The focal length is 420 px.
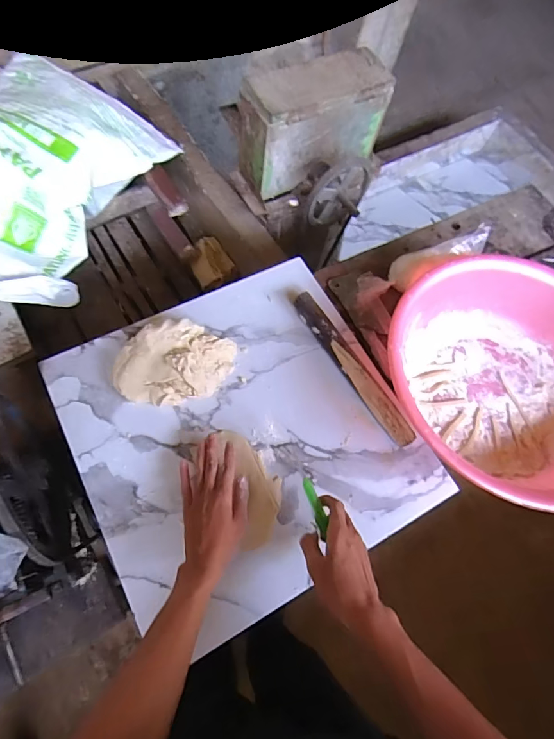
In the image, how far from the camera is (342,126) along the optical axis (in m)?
1.032

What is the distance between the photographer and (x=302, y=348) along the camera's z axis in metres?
0.737

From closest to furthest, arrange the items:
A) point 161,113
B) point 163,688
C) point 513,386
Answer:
point 163,688 → point 513,386 → point 161,113

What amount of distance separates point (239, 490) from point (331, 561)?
160 millimetres

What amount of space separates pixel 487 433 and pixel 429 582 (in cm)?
122.1

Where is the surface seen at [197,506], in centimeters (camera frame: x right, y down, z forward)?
(-10.9, 18.6, 57.5)

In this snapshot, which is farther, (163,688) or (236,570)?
(236,570)

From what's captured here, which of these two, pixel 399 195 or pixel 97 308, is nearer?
pixel 97 308

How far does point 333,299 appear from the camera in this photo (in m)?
0.798

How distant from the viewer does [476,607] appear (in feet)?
5.477

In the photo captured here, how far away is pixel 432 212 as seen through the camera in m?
2.126

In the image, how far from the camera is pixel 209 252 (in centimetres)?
122.1

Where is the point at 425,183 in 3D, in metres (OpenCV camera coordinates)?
(0.773, -0.969, 2.198)

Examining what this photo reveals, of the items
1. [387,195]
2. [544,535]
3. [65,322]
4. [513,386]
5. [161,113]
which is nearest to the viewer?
[513,386]

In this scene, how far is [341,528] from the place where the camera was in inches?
20.13

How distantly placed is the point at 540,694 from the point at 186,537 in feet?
5.995

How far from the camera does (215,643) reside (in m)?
0.549

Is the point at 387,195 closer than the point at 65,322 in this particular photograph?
No

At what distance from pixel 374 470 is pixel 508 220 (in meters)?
0.672

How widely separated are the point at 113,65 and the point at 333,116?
2.907 ft

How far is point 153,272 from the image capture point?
123.8cm

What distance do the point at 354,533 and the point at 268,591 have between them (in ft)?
0.536

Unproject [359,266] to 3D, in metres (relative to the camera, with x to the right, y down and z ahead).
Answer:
(0.164, -0.204, 0.839)
